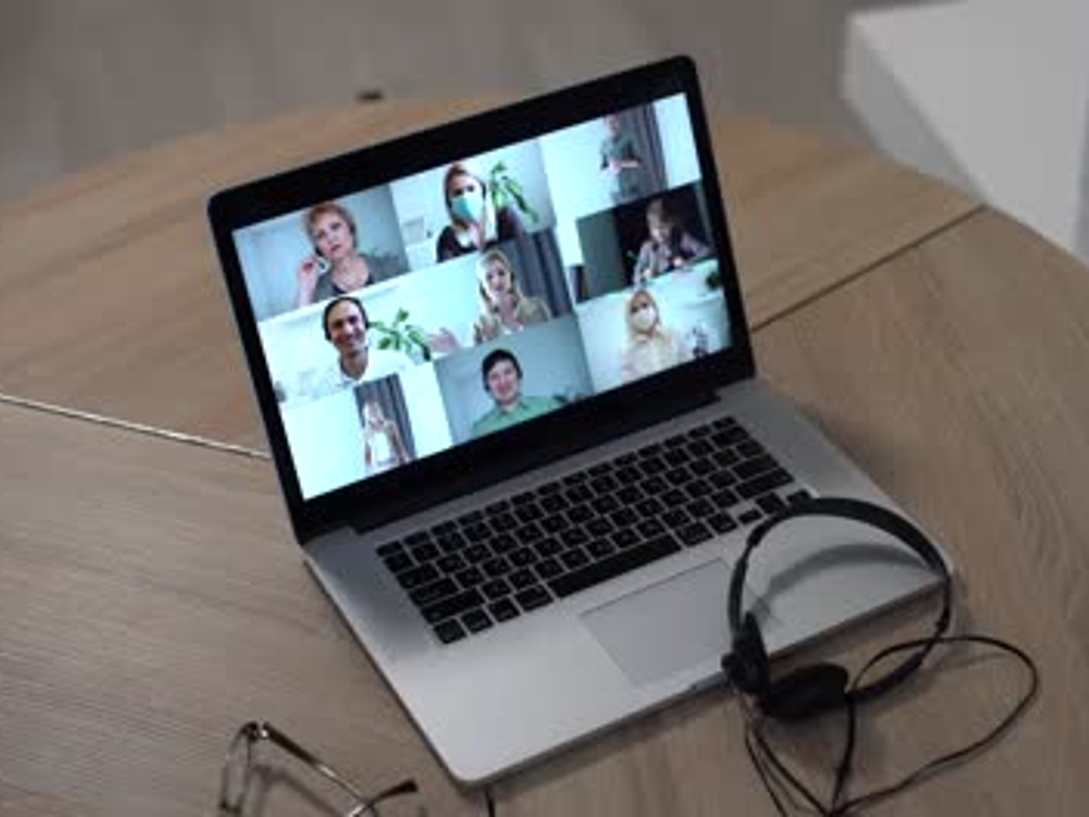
(1) Would you mind estimating how wide the black headphones at pixel (824, 676) is?
A) 0.10 meters
B) 0.15 meters
Solution: B)
(2) Report the longest visible dimension of the laptop keyboard.
A) 0.28 meters
B) 0.49 meters
C) 0.16 meters
Solution: A)
(3) Could you tell me how long the black screen bezel is in the real world?
A) 0.37 meters
B) 2.96 meters
C) 0.74 meters
D) 1.48 meters
Solution: A)
(4) What is the real-world size of the headphone ear cup at pixel (805, 691) at its longest?
A) 0.33 meters
B) 0.19 meters
C) 0.11 meters
D) 0.06 meters
Solution: D)
(5) Find the distance between the black screen bezel and the camera.
A) 2.21 meters
B) 1.33 meters
Solution: A)
(6) How long would a straight line from the black headphones at pixel (824, 676) to the headphone ear cup at pixel (805, 691) be? I need it in m.
Solution: 0.02 meters.
